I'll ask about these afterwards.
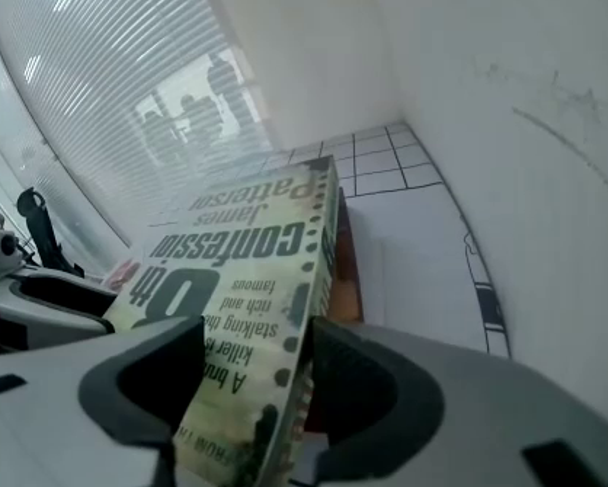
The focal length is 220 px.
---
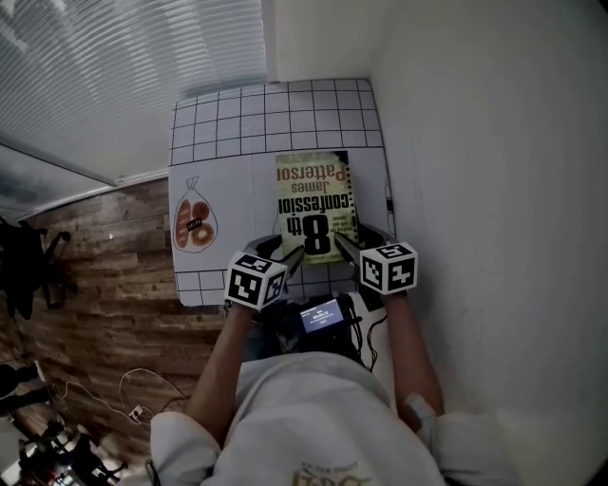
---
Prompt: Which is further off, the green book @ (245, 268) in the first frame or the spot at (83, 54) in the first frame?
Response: spot at (83, 54) in the first frame

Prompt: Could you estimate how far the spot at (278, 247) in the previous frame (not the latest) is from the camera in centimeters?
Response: 12.5

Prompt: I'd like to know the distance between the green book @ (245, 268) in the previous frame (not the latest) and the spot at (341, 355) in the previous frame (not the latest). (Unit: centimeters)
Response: 6.9

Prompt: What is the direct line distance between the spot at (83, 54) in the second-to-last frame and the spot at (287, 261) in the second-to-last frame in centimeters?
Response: 87.9

